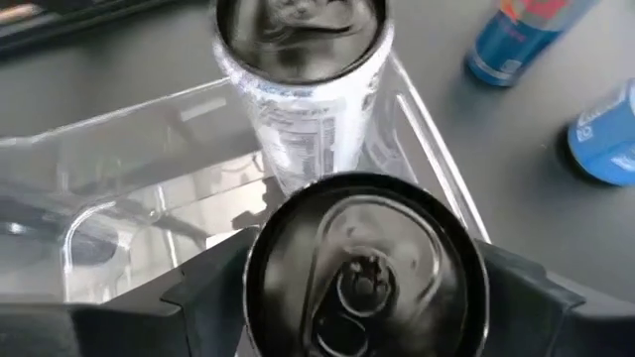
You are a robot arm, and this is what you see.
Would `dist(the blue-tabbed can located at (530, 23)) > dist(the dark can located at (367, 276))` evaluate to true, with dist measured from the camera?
Yes

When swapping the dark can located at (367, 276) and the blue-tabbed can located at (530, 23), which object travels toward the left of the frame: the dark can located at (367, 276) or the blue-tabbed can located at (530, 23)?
The blue-tabbed can

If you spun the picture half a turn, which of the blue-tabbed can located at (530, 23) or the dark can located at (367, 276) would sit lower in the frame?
The blue-tabbed can

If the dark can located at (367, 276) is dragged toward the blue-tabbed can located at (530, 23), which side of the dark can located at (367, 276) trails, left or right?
Left

